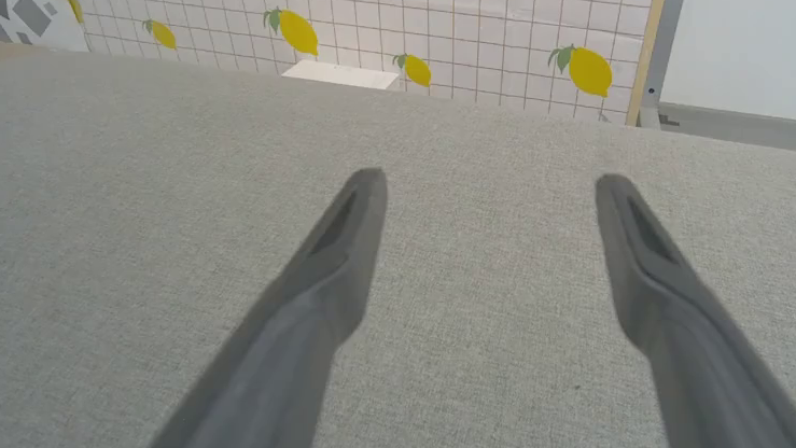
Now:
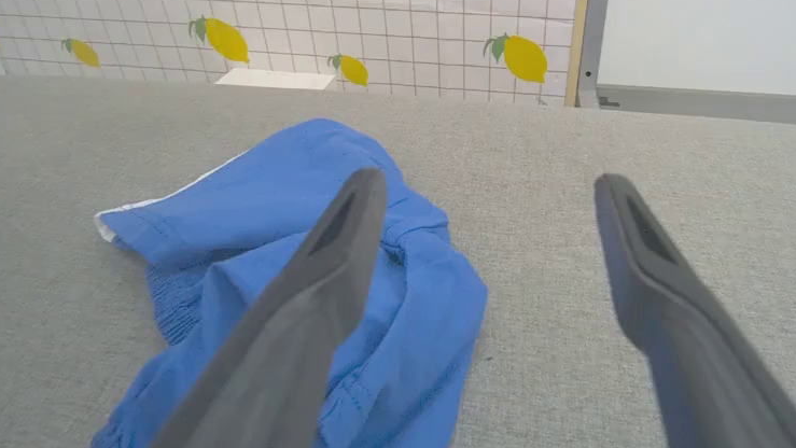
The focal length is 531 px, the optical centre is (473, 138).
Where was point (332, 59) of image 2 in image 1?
[397, 58]
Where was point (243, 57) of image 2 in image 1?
[313, 50]
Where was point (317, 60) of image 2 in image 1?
[383, 58]
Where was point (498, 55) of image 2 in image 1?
[562, 66]
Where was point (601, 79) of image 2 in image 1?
[664, 97]
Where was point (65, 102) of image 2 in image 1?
[157, 86]
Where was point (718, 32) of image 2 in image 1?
[794, 59]
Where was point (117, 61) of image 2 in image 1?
[193, 45]
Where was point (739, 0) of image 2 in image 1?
out of view
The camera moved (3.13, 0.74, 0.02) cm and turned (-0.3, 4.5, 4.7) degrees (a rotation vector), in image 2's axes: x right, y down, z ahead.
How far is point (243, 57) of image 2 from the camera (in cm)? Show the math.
Same point in image 1: (313, 50)
Lens distortion: small
Corrected for the turn = (313, 50) rotated by (0.3, -4.5, -4.7) degrees = (259, 60)
Disparity in x = 259 - 243 = 16 px
Pixels from centre = 259 - 473 = -214 px
Depth = (focal length × move right - pixels from centre × move ahead) / disparity = (531 × 3.13 - (-214) × 0.02) / 16 = (1662.03 - (-4.28)) / 16 = 1666.31 / 16 = 104.1 cm
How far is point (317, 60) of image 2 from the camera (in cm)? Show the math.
Same point in image 1: (383, 58)
Lens distortion: small
Corrected for the turn = (383, 58) rotated by (0.3, -4.5, -4.7) degrees = (333, 63)
Disparity in x = 333 - 317 = 16 px
Pixels from centre = 333 - 473 = -140 px
Depth = (focal length × move right - pixels from centre × move ahead) / disparity = (531 × 3.13 - (-140) × 0.02) / 16 = (1662.03 - (-2.8)) / 16 = 1664.83 / 16 = 104.1 cm
